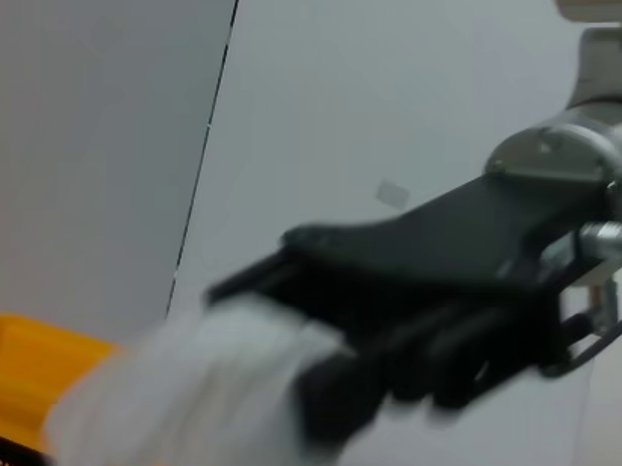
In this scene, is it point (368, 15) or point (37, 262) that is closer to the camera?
point (37, 262)

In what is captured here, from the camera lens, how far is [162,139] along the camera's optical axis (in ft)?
2.788

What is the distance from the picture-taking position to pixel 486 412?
83.4cm

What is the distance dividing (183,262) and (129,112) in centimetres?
20.2

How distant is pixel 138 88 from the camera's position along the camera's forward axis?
0.790 metres

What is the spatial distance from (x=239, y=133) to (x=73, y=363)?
16.19 inches

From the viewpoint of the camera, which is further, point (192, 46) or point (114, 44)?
point (192, 46)

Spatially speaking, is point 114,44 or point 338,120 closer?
point 114,44

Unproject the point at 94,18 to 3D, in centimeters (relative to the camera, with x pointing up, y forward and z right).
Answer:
(16.7, 70.8, -16.8)

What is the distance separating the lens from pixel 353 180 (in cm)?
88.4

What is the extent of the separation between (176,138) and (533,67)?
0.337 meters

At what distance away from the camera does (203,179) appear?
93.3 centimetres

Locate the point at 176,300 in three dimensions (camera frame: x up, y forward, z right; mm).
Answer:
(-68, 936, -137)

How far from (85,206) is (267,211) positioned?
21.1 cm

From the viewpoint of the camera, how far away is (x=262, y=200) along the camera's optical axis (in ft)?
2.994

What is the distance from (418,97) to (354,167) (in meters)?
0.089

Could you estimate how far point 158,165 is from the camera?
851 mm

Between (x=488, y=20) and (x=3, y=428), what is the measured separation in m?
0.598

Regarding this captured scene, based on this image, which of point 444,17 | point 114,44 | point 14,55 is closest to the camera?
point 14,55

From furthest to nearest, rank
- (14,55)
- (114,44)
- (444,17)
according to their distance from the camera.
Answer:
(444,17) > (114,44) > (14,55)

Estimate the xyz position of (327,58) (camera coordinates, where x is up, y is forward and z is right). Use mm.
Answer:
(172, 898, 16)

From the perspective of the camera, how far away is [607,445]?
243.0 centimetres

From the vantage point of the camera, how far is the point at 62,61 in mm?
682
